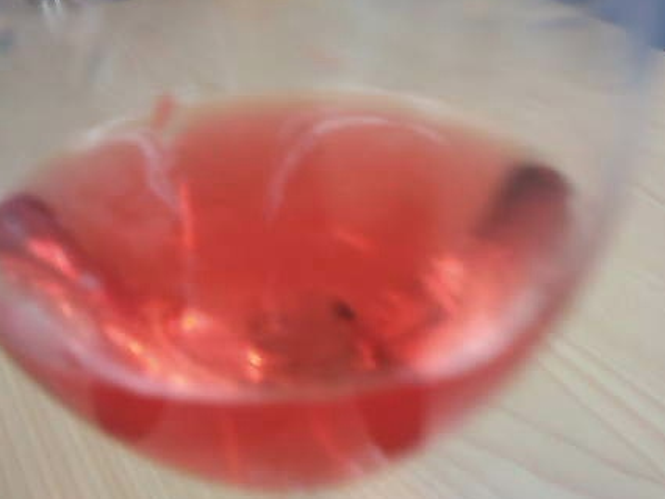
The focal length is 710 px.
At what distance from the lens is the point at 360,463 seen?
0.217 metres

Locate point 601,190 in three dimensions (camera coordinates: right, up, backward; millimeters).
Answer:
(137, 30, -366)

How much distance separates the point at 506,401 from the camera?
0.780 ft

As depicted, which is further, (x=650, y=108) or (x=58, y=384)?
(x=650, y=108)

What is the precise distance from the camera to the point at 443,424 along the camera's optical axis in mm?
229

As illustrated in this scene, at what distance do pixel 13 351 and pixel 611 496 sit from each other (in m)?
0.214

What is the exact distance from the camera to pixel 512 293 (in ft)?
0.953

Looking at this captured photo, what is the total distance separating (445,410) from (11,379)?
155mm

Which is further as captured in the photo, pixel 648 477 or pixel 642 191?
pixel 642 191

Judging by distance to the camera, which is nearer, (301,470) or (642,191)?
(301,470)

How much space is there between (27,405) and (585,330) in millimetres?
204

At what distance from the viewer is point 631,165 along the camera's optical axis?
0.391 meters

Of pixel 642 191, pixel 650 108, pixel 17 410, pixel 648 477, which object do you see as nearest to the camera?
pixel 648 477

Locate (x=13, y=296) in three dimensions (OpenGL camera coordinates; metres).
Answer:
(-0.134, -0.020, -0.298)

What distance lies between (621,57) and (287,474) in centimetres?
45.4

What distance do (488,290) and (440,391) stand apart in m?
0.065

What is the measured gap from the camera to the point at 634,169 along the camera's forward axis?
38.7 cm

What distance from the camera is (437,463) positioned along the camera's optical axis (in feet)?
0.708

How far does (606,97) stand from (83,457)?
399 mm

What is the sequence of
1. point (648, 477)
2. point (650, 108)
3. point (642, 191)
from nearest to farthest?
point (648, 477) → point (642, 191) → point (650, 108)

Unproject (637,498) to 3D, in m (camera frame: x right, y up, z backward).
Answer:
(0.087, -0.071, -0.203)

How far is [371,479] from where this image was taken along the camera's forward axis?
0.211m

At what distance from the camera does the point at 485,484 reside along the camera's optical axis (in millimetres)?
209
